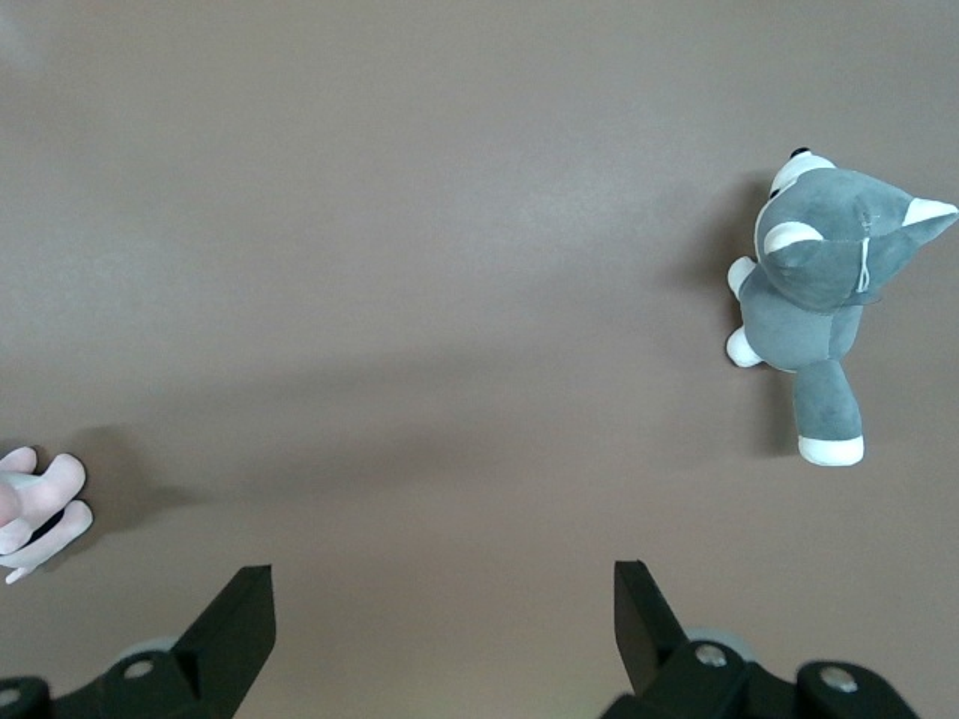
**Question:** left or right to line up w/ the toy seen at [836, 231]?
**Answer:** right

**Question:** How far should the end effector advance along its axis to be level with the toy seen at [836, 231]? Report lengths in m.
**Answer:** 0.286

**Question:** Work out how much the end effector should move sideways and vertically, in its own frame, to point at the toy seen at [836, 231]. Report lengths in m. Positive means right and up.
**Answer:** 0.281, 0.126

